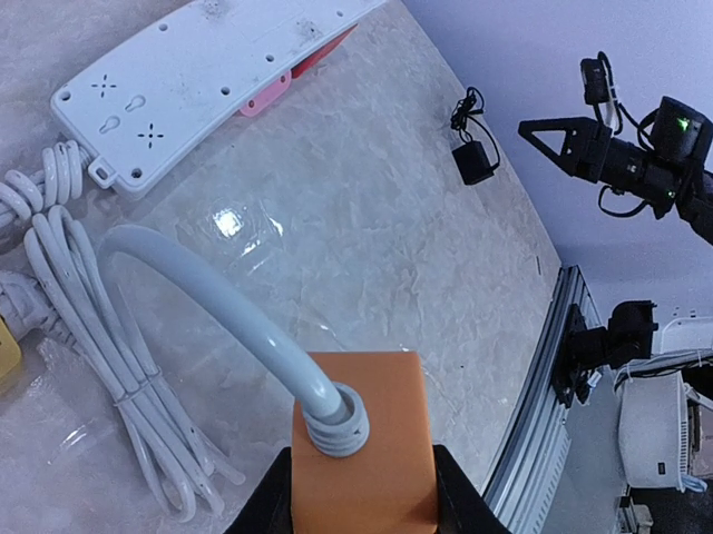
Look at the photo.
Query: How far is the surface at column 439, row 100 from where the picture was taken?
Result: ~51.2 centimetres.
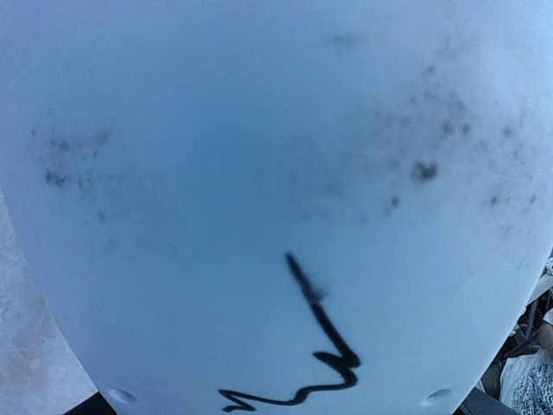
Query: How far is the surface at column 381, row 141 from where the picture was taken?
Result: ~3.4 centimetres.
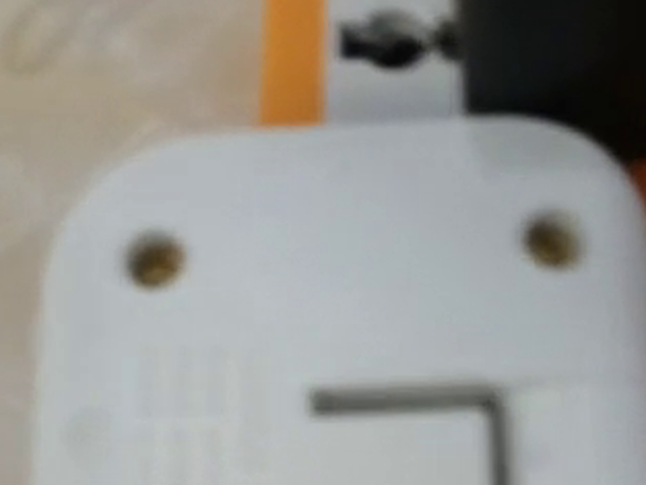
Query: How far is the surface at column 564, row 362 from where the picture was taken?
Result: ~8.7 centimetres.
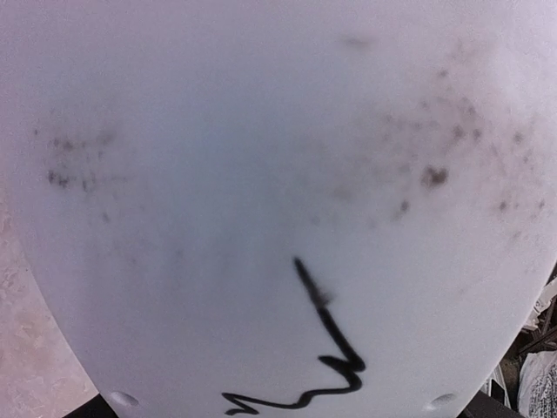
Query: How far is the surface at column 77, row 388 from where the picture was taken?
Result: ~24.5 centimetres.
